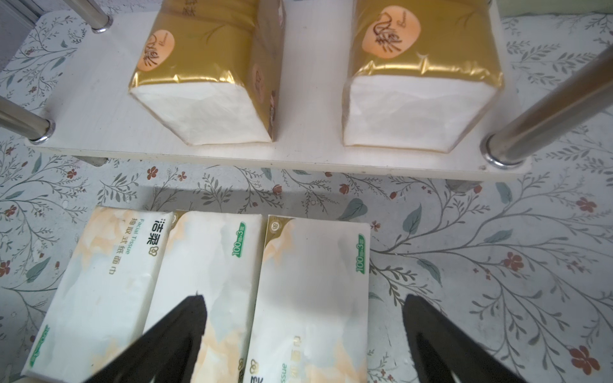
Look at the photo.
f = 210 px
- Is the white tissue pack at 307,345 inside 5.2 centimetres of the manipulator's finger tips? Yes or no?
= no
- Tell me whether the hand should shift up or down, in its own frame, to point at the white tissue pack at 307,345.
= down
